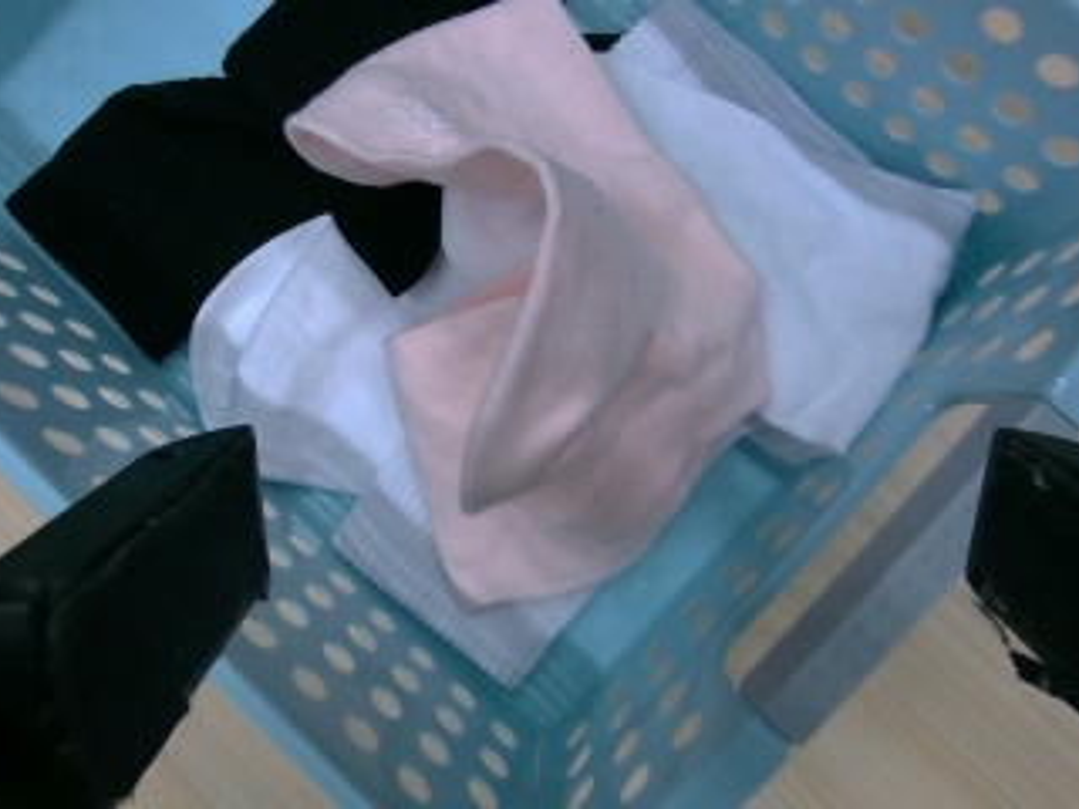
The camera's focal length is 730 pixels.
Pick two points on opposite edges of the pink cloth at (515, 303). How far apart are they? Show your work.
Physical size ≈ 9.0 cm
Endpoints: (388, 349), (721, 229)
Size in pixels = √((721 - 388)² + (349 - 229)²) = 354 px
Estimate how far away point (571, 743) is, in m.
0.193
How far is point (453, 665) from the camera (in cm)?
20.8
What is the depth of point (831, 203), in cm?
19.8
